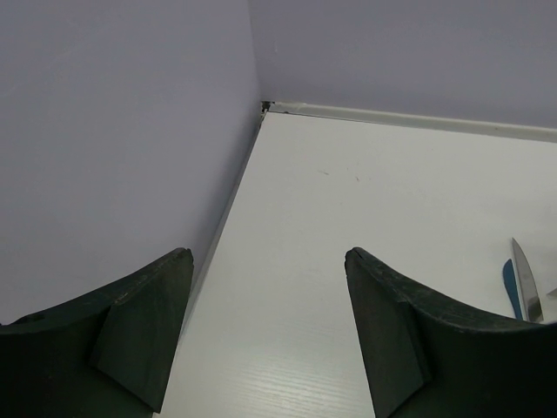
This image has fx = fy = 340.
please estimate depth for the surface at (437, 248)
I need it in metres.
I'd estimate 0.462 m.
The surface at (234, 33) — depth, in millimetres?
The camera is 504 mm from the surface at (234, 33).
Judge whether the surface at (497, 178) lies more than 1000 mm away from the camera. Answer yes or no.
No.
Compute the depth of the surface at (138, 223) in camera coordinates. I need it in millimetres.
Approximately 352 mm.
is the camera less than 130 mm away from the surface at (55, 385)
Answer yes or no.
Yes.
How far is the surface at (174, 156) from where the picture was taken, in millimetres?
Looks like 398 mm.
